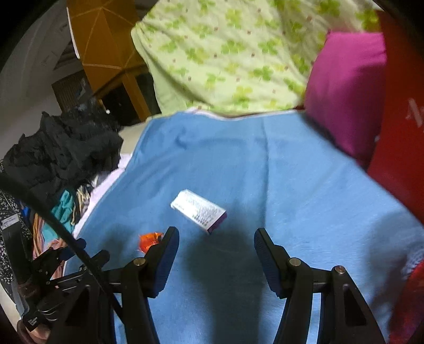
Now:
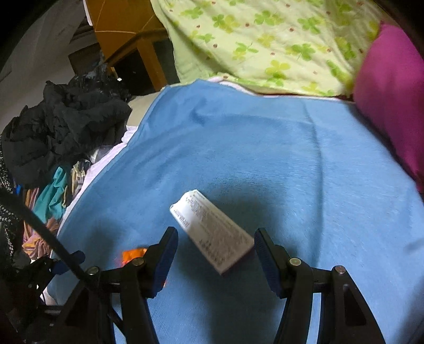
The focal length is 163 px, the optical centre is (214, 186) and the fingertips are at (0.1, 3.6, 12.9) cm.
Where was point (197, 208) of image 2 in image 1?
[190, 200]
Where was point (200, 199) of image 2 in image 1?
[191, 194]
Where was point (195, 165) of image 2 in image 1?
[184, 177]
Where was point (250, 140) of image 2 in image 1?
[221, 156]
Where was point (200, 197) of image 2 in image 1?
[191, 193]
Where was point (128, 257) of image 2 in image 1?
[145, 238]
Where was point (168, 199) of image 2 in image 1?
[168, 201]
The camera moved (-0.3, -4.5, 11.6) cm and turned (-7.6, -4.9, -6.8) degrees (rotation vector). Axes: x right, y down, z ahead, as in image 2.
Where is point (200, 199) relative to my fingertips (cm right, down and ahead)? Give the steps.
In image 1: (191, 194)
Lens distortion: small
With the camera's turn undone = (191, 194) rotated by (7.6, 4.9, 6.8) degrees = (206, 170)
Parallax in y = 170 − 199 = -29 px
Pixels from centre = 170 − 186 = -16 px
Depth = (focal length × move down − pixels from centre × move ahead) / parallax = (163 × (-4.5) − (-16) × 11.6) / (-29) = (-733.5 − (-185.6)) / (-29) = -547.9 / (-29) = 18.9 cm
Right of the camera = (x − centre x) × depth / focal length = (200 − 214) × 18.9 / 163 = -1.6 cm
Down from the camera = (y − centre y) × depth / focal length = (199 − 186) × 18.9 / 163 = 1.5 cm
From the fingertips = (right, down, depth) − fingertips = (-1.6, 1.5, 18.9) − (0.1, 3.6, 12.9) = (-1.7, -2.1, 6.0) cm
Between the fingers? no
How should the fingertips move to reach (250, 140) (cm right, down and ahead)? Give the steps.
In image 1: (221, 156)
Lens distortion: too large to triangulate
Depth ≈ 28.6 cm
Right of the camera ≈ 6.5 cm
Down from the camera ≈ -8.5 cm
From the fingertips = (right, down, depth) − fingertips = (6.5, -8.5, 28.6) − (0.1, 3.6, 12.9) = (6.4, -12.1, 15.7) cm
Between the fingers? no
